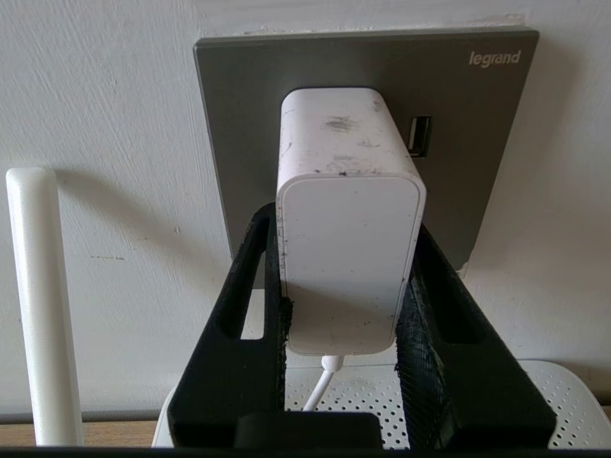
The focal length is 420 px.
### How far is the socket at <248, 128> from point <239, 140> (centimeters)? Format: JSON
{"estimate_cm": 0.5}

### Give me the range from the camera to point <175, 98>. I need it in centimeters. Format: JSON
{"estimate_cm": 12.6}

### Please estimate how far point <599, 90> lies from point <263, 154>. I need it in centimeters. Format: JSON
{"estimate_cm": 10.2}

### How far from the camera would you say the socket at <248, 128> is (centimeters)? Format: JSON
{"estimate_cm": 11.3}

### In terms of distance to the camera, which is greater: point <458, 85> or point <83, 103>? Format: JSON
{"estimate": "point <83, 103>"}

